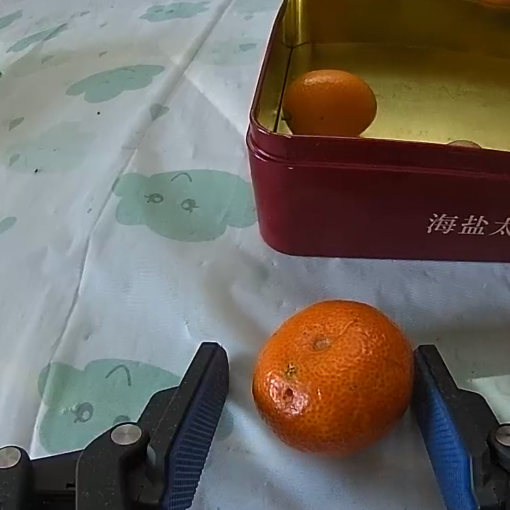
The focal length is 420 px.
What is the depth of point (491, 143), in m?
0.20
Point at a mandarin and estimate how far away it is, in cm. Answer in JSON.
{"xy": [333, 386], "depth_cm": 9.3}
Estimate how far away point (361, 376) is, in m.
0.09
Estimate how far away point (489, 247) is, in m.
0.14
